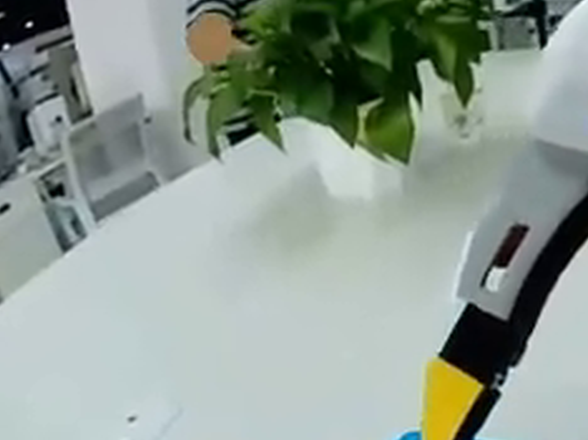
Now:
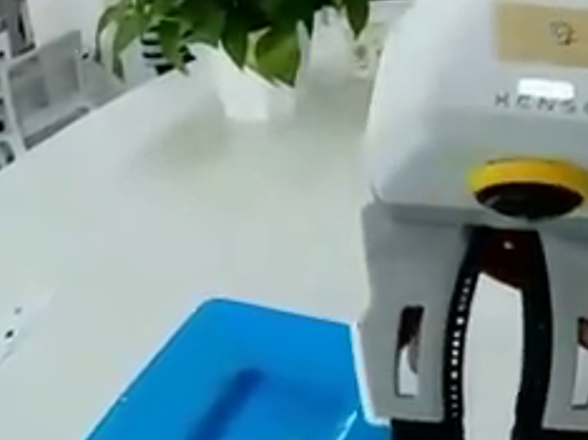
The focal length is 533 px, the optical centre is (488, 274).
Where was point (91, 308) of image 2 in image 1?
[225, 419]
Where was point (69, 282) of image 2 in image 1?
[189, 387]
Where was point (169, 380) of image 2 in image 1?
out of view
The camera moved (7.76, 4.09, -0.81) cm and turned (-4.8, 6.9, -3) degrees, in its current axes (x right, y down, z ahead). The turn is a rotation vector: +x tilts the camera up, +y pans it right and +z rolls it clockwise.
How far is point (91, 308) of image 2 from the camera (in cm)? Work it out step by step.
In image 1: (225, 419)
Lens distortion: too large to triangulate
Depth ≈ 34.2 cm
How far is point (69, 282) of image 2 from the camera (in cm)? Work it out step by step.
In image 1: (189, 387)
Lens distortion: too large to triangulate
Depth ≈ 36.8 cm
